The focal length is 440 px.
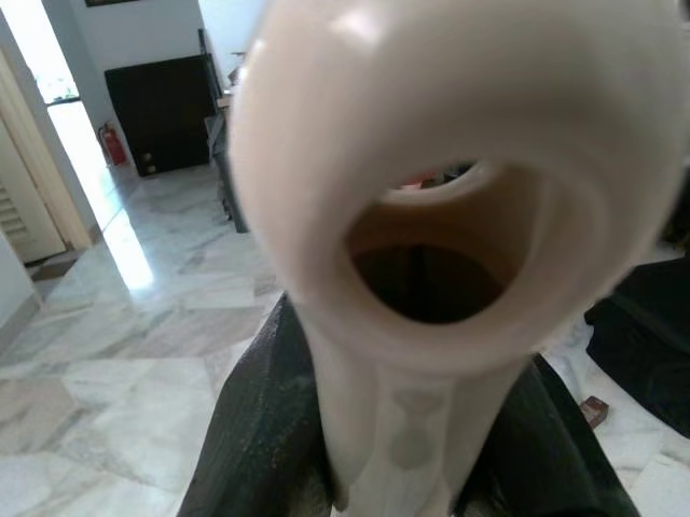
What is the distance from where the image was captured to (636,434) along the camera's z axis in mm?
918

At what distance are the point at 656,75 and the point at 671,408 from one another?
3.644ft

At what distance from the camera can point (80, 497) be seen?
0.98 m

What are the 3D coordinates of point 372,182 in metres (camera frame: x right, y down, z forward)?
(0.003, -0.009, 0.050)

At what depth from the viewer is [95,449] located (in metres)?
1.10

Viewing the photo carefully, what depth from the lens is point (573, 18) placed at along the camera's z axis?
0.04 meters

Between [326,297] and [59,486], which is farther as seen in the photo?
[59,486]

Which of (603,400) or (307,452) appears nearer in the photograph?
(307,452)

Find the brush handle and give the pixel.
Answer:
[430,215]

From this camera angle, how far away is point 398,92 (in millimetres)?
46

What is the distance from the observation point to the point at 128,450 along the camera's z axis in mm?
1077

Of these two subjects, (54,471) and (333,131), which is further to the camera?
(54,471)

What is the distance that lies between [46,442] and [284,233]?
1416 millimetres

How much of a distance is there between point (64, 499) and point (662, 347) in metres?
1.32

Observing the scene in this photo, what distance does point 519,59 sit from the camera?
45 millimetres

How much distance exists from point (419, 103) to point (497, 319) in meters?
0.03

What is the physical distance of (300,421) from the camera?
5.6cm

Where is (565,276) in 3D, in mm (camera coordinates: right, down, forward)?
(27, 2, 54)
